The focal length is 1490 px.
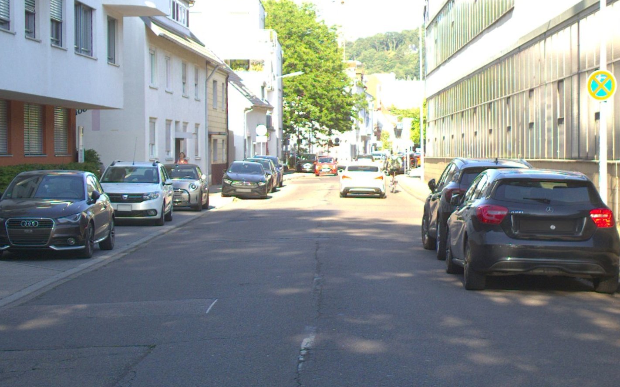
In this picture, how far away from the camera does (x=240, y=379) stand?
10.4m

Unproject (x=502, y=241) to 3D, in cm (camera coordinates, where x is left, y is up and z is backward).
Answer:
(-220, -54, -1700)

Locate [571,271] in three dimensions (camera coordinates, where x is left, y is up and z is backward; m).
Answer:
(-2.99, -0.89, -17.03)

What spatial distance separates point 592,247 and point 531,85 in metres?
26.3

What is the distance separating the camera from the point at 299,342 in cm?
1211

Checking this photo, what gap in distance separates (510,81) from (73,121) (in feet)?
46.8

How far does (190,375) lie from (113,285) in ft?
25.8

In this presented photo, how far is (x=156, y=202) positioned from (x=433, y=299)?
19.4 m

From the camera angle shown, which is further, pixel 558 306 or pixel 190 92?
pixel 190 92

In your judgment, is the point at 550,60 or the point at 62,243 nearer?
the point at 62,243

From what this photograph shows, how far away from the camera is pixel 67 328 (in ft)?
44.9

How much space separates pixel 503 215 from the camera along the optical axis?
17035 millimetres

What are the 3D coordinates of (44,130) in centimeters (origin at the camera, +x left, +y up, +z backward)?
(790, 186, -4454)

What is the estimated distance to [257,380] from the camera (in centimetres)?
1024

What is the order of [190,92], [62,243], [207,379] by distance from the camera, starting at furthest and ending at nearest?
[190,92] → [62,243] → [207,379]

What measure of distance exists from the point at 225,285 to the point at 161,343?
17.7ft

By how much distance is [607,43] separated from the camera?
30.8 meters

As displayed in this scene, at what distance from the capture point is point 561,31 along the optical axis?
37060 mm

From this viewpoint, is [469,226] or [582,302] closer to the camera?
[582,302]

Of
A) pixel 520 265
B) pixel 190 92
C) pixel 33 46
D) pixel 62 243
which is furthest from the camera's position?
pixel 190 92

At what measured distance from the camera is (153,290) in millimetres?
17574

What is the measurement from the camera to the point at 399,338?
1277 cm

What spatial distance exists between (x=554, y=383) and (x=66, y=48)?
1246 inches
